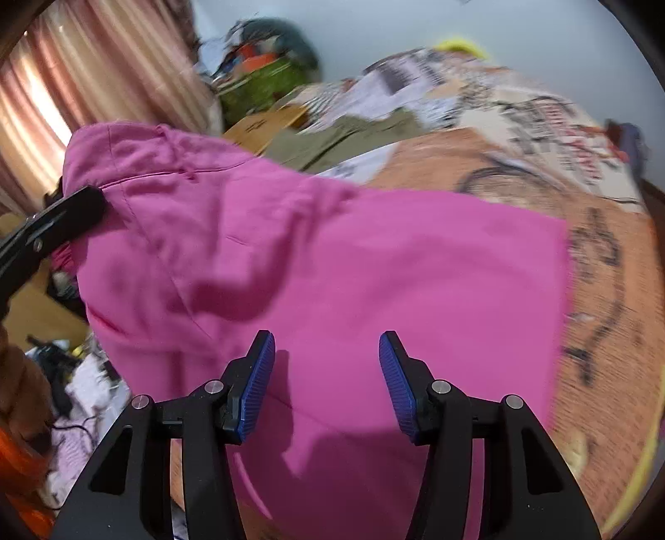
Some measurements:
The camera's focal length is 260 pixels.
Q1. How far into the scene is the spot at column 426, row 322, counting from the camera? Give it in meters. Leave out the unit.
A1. 0.122

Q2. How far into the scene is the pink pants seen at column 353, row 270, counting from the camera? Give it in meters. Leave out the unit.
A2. 0.149

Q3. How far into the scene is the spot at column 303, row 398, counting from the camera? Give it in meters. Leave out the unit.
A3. 0.105

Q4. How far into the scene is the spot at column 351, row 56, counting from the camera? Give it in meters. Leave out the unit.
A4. 1.167

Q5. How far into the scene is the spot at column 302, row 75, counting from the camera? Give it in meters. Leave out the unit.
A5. 1.361

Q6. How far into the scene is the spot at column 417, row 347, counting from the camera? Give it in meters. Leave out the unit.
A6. 0.115

